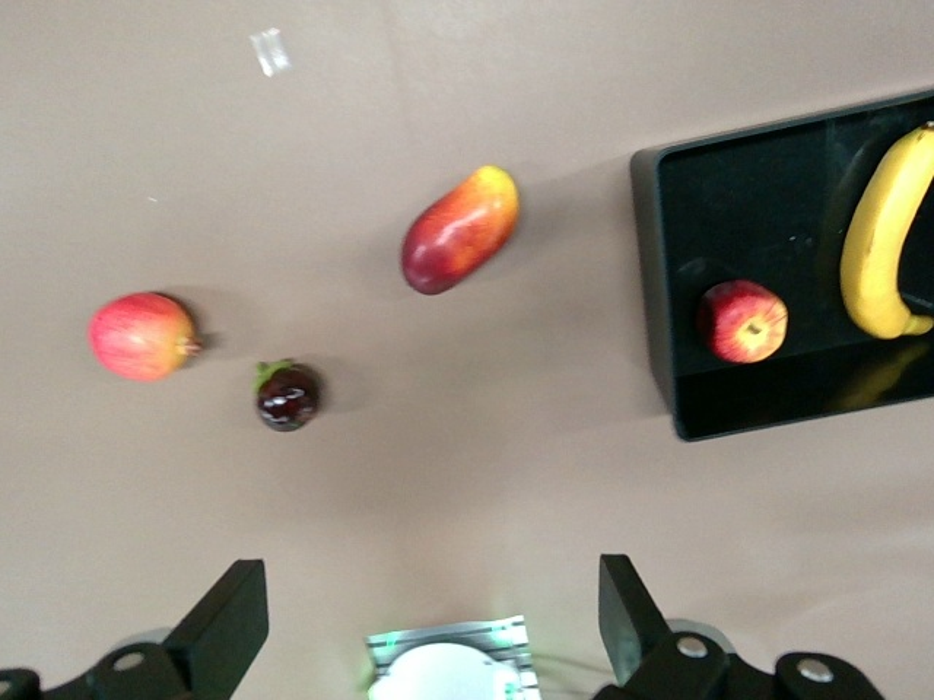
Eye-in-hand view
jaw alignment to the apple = right: 9.3 inches, up: 2.6 inches
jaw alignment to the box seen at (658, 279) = right: 6.2 inches, up: 3.9 inches
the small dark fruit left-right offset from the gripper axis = left: 6.1 inches
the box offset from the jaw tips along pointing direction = 11.5 inches
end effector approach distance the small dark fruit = 13.8 inches
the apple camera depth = 18.6 inches
